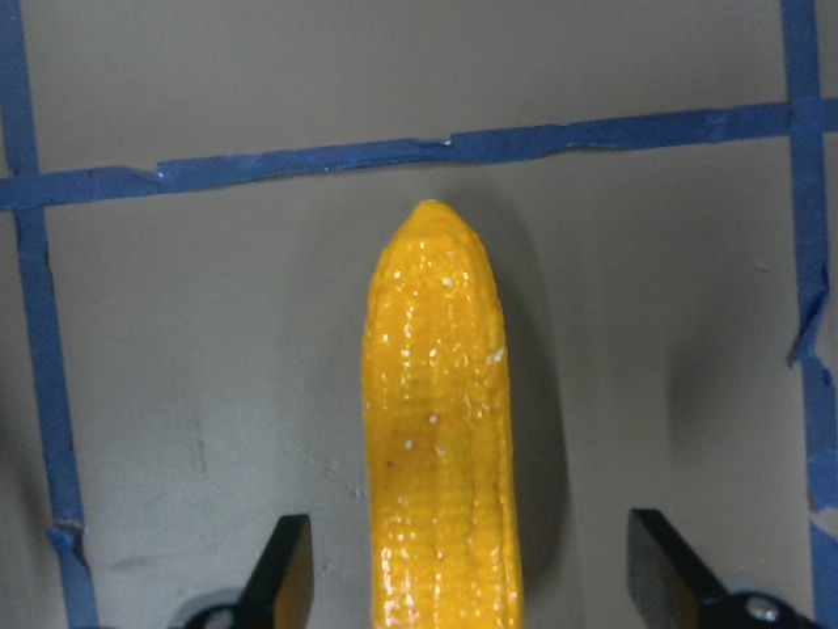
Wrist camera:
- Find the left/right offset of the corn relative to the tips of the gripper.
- Left by 9 millimeters
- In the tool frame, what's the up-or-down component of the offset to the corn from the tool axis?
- Up by 46 millimeters
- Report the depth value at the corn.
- 148 millimeters
